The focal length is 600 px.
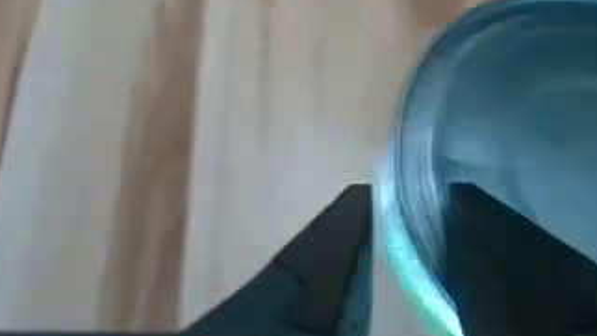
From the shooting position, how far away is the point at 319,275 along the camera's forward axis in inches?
2.81

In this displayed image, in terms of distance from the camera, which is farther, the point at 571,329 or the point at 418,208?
the point at 418,208

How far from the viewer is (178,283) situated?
139mm

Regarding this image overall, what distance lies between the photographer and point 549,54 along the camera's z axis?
4.67 inches

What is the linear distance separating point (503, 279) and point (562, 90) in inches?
2.37

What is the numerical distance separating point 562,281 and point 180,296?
0.091 meters

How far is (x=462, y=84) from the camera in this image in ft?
0.386

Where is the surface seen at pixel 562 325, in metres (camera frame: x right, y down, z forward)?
(0.027, 0.016, 0.059)

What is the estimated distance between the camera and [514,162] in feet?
0.386

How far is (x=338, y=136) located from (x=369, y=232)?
6.6cm

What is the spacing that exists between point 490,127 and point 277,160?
5.4cm

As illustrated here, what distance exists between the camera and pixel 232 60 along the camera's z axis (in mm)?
159

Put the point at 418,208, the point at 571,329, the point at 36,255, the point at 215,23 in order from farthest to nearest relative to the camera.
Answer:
the point at 215,23 > the point at 36,255 > the point at 418,208 > the point at 571,329

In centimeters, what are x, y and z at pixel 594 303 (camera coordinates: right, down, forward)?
(3.1, 1.4, 6.2)

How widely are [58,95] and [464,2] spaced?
4.40 inches

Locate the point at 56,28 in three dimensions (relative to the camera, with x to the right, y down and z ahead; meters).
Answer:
(-0.064, -0.037, 0.163)

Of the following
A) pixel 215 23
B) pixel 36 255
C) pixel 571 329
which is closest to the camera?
pixel 571 329

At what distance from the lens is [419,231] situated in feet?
0.349

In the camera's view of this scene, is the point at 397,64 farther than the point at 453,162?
Yes

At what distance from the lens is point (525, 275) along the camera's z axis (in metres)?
0.069

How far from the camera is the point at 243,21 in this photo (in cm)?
16.4

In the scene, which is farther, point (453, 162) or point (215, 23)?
point (215, 23)
